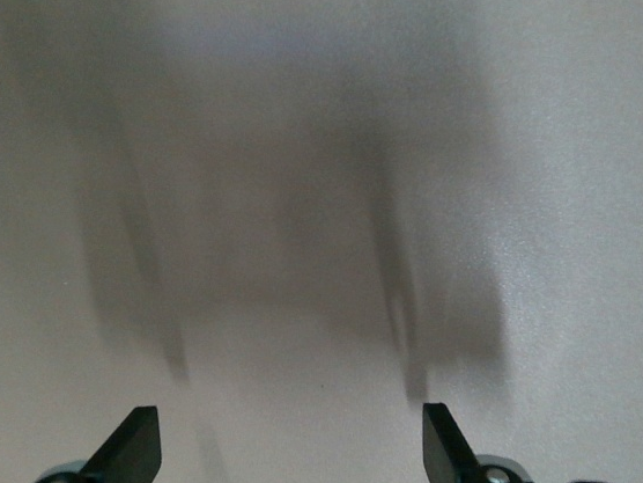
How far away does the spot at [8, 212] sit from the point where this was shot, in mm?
The camera is 175 mm from the spot at [8, 212].
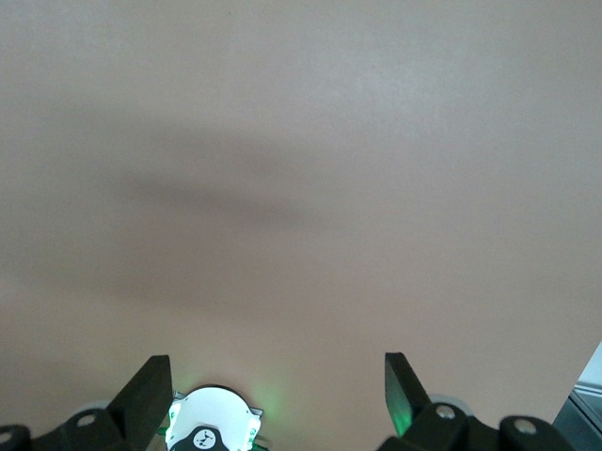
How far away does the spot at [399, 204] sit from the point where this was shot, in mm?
The camera is 597 mm from the spot at [399, 204].
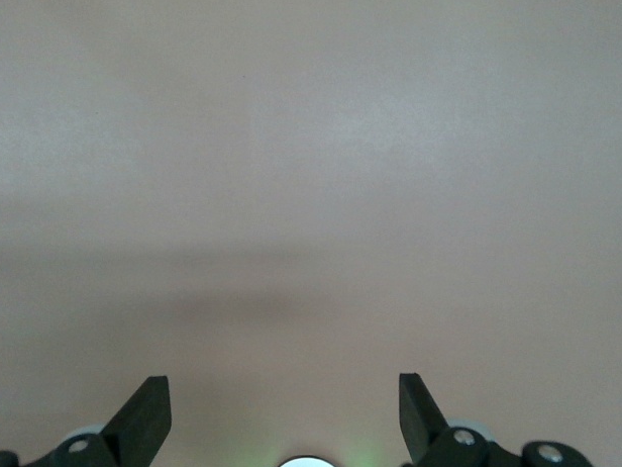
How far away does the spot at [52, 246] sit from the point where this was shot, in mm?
The camera is 670 mm from the spot at [52, 246].
